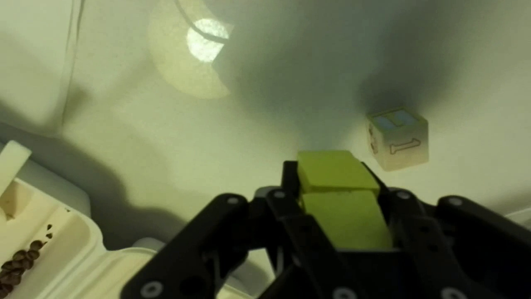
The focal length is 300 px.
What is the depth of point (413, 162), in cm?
19.7
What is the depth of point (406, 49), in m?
0.191
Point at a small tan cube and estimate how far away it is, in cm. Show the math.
Position in the image: (398, 141)
Endpoints: (393, 109), (406, 167)
Size in pixels = sqrt((406 - 393)^2 + (167 - 109)^2) = 59 px
True size: about 4.0 cm
Depth = focal length * true size / size in pixels = 300 * 4.0 / 59 = 20.3 cm
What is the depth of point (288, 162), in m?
0.163
